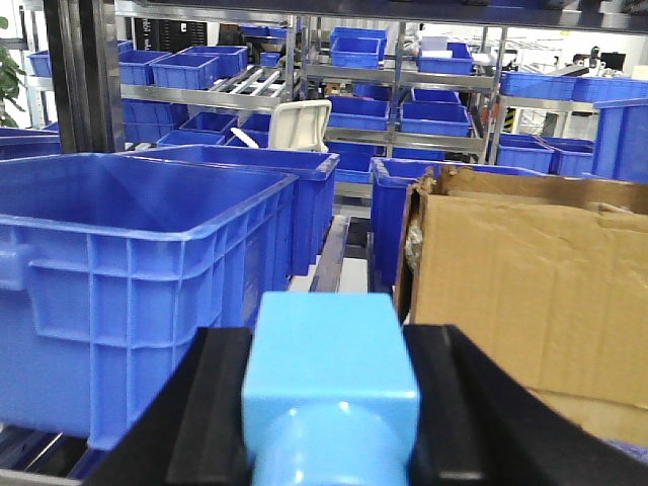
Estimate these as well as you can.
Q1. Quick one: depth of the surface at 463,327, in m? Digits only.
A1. 0.430

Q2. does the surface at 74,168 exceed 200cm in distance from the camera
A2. nope

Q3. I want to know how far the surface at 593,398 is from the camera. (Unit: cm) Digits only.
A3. 41.9

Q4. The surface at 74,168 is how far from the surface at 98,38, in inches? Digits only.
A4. 16.1

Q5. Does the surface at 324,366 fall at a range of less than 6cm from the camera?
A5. nope

